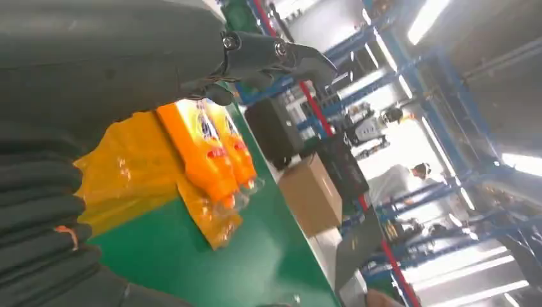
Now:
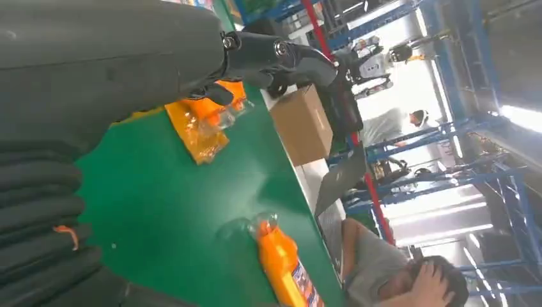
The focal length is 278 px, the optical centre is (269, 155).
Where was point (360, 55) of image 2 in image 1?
[354, 120]
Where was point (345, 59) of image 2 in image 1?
[340, 125]
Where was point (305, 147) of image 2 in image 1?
[316, 216]
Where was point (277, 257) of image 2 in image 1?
out of view
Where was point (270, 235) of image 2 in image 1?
out of view
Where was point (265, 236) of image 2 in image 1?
out of view
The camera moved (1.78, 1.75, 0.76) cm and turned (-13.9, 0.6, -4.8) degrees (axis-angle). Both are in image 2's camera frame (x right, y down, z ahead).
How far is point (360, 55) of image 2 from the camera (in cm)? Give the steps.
Match in image 1: (354, 120)
Lens distortion: small
Corrected for the turn = (354, 120) rotated by (13.9, -0.6, 4.8) degrees = (361, 56)
Shift in x = 361 - 360 = 1 px, too small to triangulate
Depth by eye ≈ 365.2 cm
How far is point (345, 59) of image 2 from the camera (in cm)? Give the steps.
Match in image 1: (340, 125)
Lens distortion: small
Corrected for the turn = (340, 125) rotated by (13.9, -0.6, 4.8) degrees = (346, 60)
Shift in x = 346 - 345 = 1 px, too small to triangulate
Depth by eye ≈ 375.2 cm
